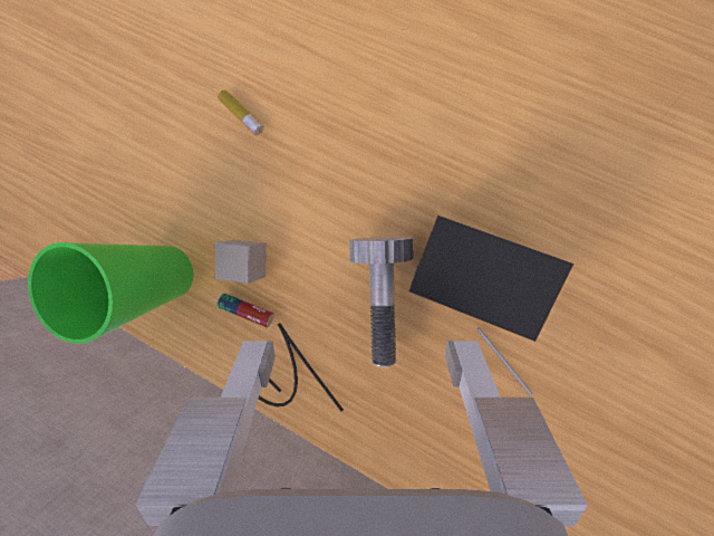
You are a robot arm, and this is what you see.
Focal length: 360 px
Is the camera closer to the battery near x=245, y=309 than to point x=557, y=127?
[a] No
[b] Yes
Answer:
a
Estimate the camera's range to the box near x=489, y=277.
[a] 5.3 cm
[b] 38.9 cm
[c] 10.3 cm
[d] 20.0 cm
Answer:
d
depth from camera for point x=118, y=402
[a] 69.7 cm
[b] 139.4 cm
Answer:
a
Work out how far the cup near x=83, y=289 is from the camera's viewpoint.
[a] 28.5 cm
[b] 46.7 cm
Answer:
a
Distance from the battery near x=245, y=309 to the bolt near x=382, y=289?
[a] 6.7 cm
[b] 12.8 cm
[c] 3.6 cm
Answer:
b
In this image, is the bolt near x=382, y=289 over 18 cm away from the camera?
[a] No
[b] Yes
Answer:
b
